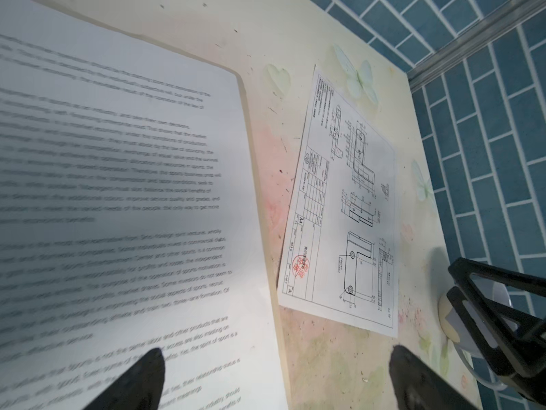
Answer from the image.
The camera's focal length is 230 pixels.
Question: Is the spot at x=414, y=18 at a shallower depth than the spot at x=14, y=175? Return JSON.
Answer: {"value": false}

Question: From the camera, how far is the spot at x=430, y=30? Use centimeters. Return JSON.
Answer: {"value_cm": 48.3}

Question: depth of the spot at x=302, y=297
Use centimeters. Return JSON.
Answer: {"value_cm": 22.3}

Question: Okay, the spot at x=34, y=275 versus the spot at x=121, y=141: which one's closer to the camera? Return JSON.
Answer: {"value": "spot at x=34, y=275"}

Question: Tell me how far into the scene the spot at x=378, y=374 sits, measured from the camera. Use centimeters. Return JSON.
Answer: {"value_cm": 26.2}

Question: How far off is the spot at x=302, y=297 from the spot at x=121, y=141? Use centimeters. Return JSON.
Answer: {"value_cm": 19.4}

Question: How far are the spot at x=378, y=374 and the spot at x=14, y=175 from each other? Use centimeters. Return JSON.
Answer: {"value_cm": 36.5}

